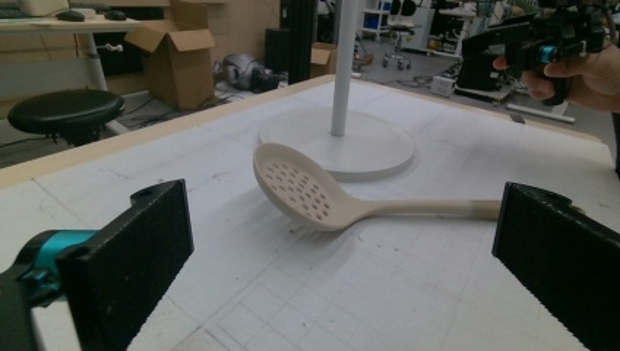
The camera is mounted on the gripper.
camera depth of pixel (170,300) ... 0.21 meters
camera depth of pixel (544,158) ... 0.45 meters
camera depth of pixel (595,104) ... 0.38 meters
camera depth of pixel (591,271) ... 0.06 meters
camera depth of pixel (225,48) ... 2.80 meters
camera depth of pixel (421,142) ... 0.46 meters
